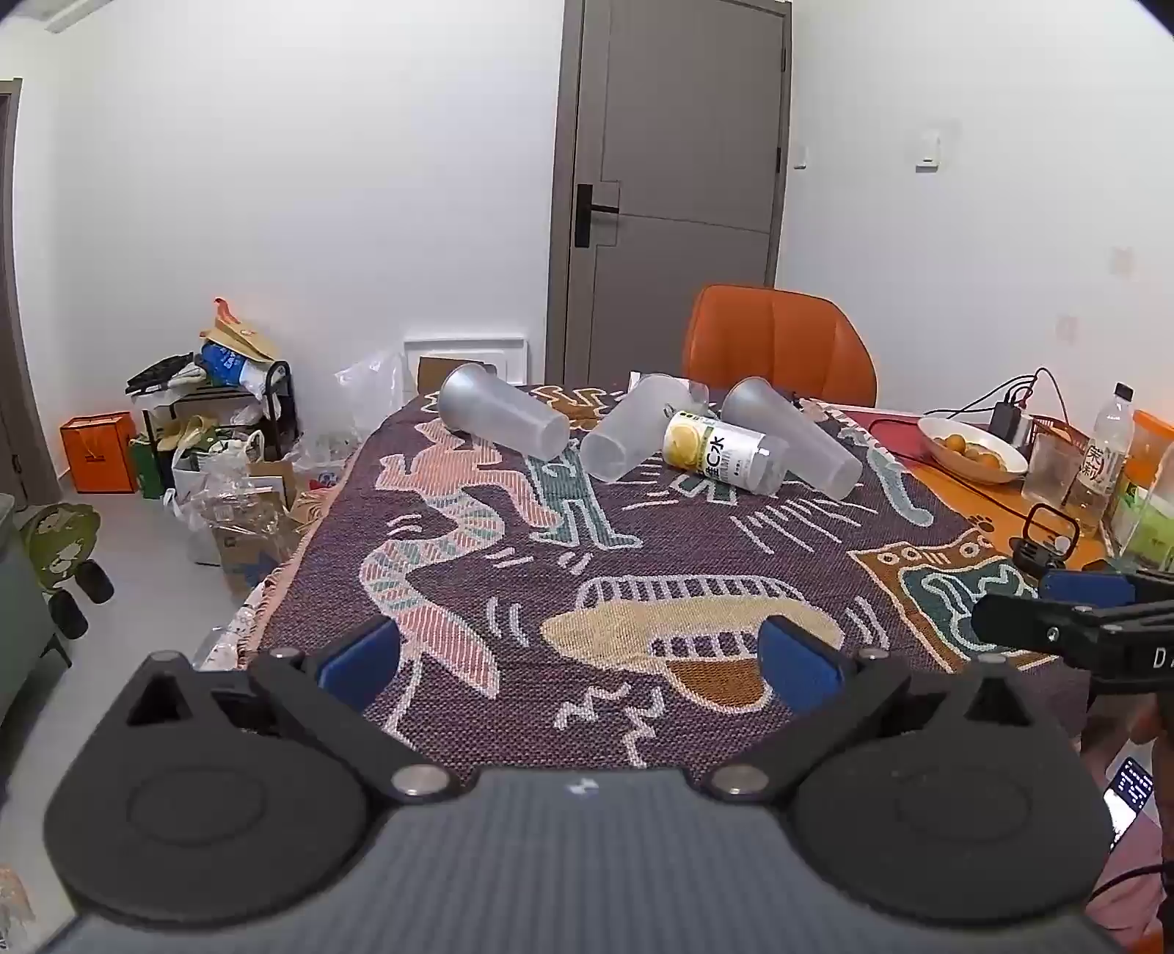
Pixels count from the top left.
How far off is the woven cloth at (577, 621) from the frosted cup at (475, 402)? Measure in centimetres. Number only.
32.6

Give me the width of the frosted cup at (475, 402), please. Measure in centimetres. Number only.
6.7

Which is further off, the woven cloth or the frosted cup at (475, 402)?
frosted cup

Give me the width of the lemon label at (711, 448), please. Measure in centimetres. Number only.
5.9

